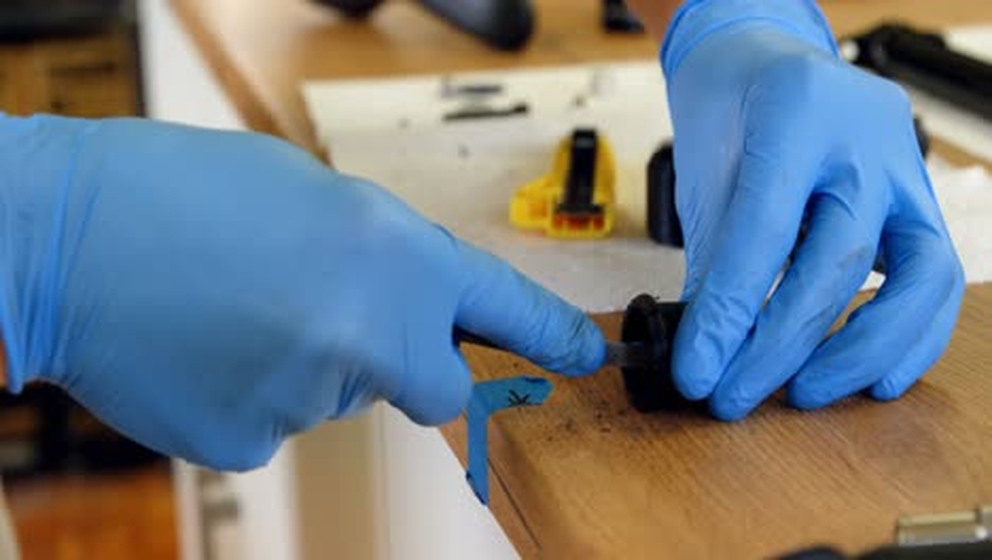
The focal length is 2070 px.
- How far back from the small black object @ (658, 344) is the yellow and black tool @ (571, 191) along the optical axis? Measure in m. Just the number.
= 0.161
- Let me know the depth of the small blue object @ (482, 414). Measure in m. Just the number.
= 0.689
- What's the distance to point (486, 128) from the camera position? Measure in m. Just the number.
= 0.967
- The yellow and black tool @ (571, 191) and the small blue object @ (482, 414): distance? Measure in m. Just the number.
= 0.178
